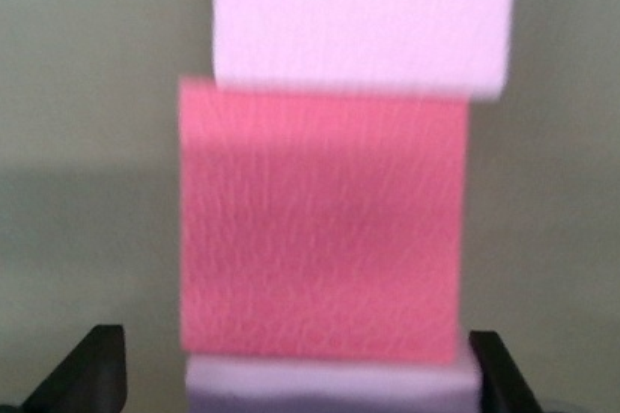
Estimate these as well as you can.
From the wrist cam's viewpoint, getting the tool on the pink block at (x=324, y=199) means going up.
The horizontal offset in the image from the tool tip to the pink block at (x=324, y=199) is 0.008 meters to the right.
